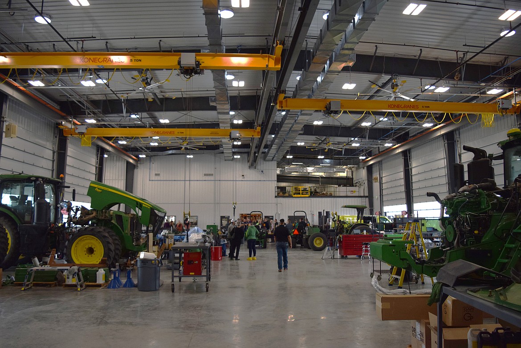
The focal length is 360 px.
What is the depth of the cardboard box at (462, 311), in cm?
296.1
